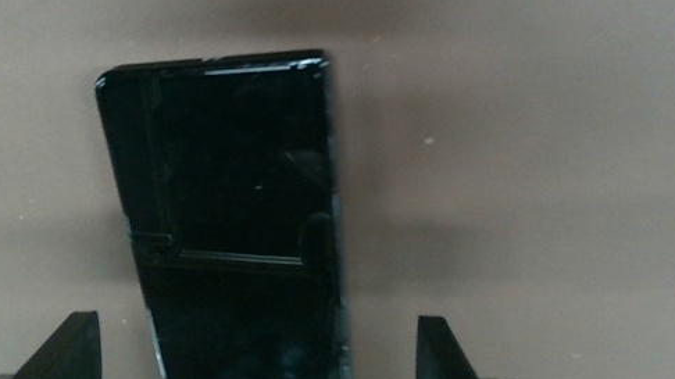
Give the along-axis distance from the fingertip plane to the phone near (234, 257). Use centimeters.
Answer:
1.9cm.
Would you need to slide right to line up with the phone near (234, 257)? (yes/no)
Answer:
No
